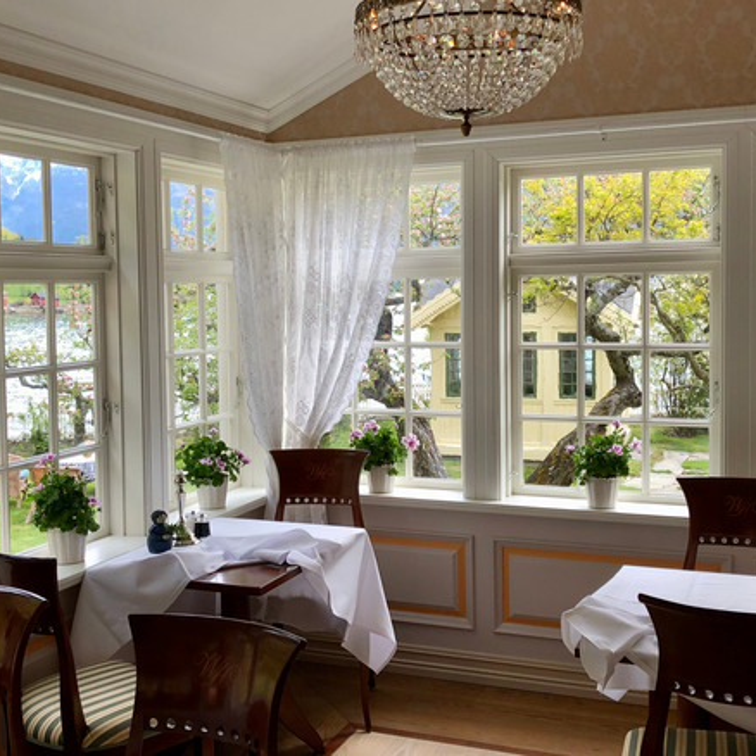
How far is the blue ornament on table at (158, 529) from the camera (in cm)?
382.6
